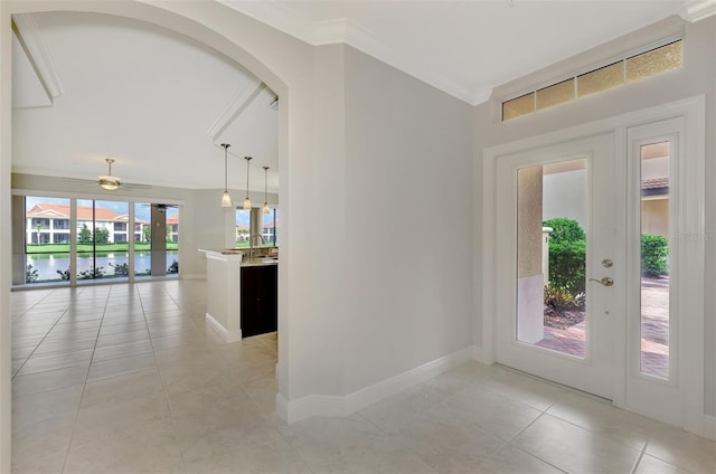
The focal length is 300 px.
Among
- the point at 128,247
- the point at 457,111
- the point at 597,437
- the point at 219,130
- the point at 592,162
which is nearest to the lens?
the point at 597,437

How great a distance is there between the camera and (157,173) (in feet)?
25.4

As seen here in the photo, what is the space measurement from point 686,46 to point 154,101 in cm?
488

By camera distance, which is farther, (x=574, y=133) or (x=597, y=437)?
(x=574, y=133)

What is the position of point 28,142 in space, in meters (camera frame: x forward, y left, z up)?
(5.21, 5.66, 1.62)

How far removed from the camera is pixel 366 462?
1.78 metres

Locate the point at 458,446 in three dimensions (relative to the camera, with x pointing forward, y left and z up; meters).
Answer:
(1.92, -0.63, -1.33)

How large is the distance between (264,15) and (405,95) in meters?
1.24

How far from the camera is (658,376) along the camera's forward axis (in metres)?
2.21

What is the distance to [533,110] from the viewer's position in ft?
9.61

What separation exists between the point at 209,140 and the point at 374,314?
432cm

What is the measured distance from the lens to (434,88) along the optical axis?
2.90m

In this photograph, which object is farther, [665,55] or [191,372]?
[191,372]

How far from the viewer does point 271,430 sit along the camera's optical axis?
207cm

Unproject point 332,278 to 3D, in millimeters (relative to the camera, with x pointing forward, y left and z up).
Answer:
(2268, 188, -314)

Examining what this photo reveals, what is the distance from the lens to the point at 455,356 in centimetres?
311

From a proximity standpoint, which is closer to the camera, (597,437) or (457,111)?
(597,437)

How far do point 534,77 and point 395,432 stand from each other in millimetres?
3262

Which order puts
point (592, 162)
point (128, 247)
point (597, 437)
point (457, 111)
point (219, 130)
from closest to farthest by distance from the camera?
point (597, 437), point (592, 162), point (457, 111), point (219, 130), point (128, 247)

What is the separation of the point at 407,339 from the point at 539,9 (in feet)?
8.80

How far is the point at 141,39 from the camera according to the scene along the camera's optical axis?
2.41 meters

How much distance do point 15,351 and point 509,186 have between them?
5.69 meters

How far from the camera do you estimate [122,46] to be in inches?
98.3
